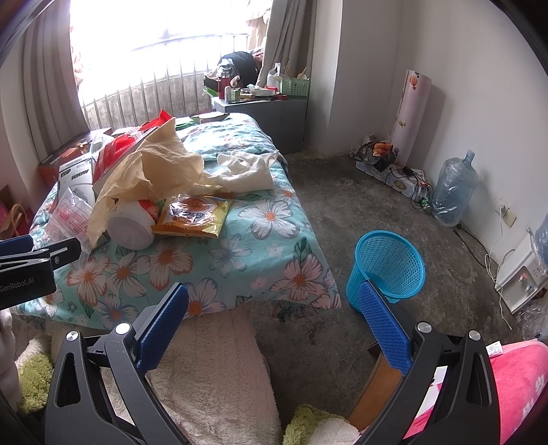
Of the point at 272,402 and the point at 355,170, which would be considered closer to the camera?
the point at 272,402

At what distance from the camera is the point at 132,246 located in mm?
226

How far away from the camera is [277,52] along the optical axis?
1165 mm

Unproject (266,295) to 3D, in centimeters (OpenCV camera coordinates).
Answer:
(-0.6, 8.6, 25.3)

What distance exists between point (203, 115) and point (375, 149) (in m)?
1.124

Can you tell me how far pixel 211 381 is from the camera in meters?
0.174

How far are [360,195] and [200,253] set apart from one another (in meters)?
1.154

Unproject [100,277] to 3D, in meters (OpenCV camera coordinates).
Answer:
(-0.216, 0.064, 0.196)

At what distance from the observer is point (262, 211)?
0.933ft

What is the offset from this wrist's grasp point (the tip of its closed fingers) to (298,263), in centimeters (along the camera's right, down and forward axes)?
(3.1, 0.8, 11.8)

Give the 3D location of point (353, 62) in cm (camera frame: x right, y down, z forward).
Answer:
(55.5, -110.3, 102.0)

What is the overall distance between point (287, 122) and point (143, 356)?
1.487 m

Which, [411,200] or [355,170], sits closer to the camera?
[411,200]

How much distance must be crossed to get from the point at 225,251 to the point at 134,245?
11.9cm

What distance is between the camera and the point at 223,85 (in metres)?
1.162

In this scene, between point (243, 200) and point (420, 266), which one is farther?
point (420, 266)

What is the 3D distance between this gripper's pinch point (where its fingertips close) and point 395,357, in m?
0.085

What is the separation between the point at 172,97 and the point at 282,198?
2.491 meters

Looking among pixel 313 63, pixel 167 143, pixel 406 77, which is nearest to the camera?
pixel 167 143

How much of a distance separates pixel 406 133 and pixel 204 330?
158.1 centimetres

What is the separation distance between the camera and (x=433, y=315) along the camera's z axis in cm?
64.2

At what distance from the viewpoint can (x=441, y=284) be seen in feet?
2.435

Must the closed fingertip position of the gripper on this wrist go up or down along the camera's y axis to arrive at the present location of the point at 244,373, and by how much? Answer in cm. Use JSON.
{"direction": "down", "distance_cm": 12.9}

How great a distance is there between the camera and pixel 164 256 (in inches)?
9.02

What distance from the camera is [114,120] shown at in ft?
5.773

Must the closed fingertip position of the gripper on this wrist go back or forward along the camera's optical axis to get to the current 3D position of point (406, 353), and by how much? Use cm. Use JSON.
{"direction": "back", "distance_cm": 7.4}

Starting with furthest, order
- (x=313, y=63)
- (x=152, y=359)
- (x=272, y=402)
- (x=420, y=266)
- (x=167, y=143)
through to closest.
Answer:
(x=313, y=63)
(x=420, y=266)
(x=167, y=143)
(x=272, y=402)
(x=152, y=359)
